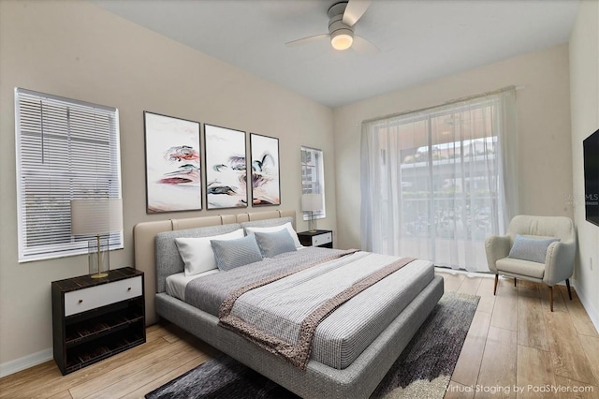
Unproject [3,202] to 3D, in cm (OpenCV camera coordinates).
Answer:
(-220, 2, 207)

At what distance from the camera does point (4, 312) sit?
2.07 m

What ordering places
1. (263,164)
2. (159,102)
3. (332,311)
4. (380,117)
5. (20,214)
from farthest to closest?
1. (380,117)
2. (263,164)
3. (159,102)
4. (20,214)
5. (332,311)

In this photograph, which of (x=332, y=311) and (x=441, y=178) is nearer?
(x=332, y=311)

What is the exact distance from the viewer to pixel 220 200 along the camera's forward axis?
3.52m

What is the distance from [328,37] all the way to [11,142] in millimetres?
2813

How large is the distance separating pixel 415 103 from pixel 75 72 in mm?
4437

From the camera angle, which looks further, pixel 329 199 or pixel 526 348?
pixel 329 199

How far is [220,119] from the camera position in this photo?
3.56m

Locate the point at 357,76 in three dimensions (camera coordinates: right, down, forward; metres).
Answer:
(0.86, -1.84, 4.17)

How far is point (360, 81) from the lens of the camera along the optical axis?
434 centimetres

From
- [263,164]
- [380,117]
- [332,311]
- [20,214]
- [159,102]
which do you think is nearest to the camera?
[332,311]

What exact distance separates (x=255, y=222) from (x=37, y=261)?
213 centimetres

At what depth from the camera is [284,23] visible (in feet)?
9.31

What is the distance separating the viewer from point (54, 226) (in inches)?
90.6

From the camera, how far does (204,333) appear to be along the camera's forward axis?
2.23 meters

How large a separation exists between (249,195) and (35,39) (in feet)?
8.19

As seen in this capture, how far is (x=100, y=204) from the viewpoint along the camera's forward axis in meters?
2.25

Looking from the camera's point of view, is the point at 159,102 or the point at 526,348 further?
the point at 159,102

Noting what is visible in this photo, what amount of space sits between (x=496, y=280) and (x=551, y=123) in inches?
83.7

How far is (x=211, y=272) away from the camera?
2809 millimetres

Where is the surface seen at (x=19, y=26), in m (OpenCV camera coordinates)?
(-2.17, -1.33, 2.16)

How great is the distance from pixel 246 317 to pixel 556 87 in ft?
14.8
